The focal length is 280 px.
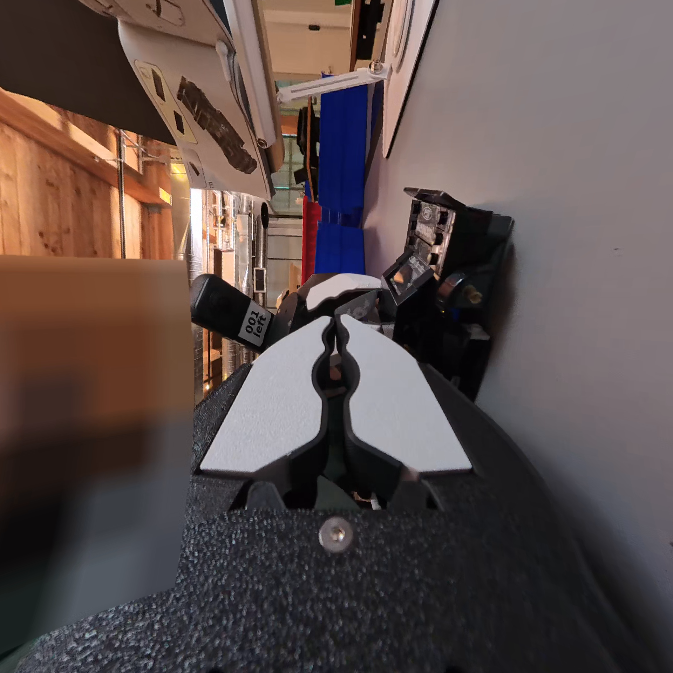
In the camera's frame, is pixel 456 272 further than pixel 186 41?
No

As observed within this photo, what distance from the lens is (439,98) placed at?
0.194 metres

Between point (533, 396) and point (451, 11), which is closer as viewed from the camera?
point (533, 396)

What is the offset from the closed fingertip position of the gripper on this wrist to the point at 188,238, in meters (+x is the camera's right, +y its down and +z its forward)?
(-1.941, -1.278, 3.549)

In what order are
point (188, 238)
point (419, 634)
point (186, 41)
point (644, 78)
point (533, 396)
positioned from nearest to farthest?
point (419, 634) < point (644, 78) < point (533, 396) < point (186, 41) < point (188, 238)

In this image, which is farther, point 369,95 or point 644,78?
point 369,95

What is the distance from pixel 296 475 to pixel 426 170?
0.751 feet

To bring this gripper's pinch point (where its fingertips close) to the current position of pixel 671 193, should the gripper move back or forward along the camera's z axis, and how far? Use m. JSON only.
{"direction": "back", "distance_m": 0.086}

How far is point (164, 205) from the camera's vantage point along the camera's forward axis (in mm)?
4065

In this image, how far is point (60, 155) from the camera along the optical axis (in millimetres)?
2799

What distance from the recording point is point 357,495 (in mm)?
370

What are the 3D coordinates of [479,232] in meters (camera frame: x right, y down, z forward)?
(0.054, -0.039, 0.106)

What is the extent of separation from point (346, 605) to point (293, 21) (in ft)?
19.546

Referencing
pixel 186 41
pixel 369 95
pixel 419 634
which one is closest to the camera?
pixel 419 634

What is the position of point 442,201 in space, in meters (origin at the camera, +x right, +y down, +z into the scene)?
(0.042, -0.053, 0.112)

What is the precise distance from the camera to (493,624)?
0.040 metres

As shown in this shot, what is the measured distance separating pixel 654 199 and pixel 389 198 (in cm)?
33.1

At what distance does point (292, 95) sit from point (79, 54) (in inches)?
9.73

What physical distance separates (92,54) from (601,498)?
55.8cm

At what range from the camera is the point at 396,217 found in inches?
12.15

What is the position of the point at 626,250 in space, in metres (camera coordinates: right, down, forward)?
(0.069, -0.021, 0.067)

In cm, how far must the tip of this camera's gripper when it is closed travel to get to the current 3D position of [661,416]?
11.2

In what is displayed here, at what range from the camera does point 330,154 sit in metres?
0.618

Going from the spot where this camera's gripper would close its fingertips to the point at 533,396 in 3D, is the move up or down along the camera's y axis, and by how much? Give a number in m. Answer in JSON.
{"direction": "down", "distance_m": 0.028}

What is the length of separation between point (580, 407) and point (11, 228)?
375.1 cm

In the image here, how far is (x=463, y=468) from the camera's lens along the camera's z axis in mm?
64

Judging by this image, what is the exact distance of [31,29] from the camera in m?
0.313
